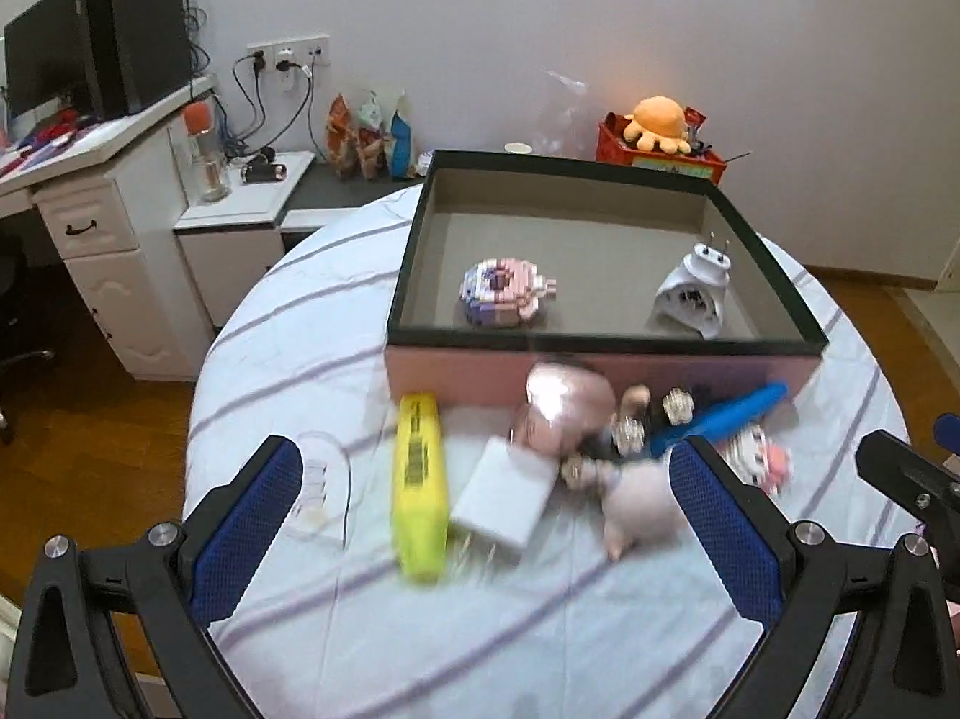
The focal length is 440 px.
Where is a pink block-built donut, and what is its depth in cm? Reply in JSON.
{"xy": [504, 291], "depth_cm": 29.3}
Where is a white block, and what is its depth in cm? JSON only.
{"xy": [504, 493], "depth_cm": 19.9}
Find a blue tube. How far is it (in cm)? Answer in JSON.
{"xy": [716, 417], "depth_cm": 21.7}
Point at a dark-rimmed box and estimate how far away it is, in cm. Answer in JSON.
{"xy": [407, 284], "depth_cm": 26.6}
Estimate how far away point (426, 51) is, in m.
1.043
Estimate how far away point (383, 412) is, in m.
0.250
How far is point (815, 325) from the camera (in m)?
0.243
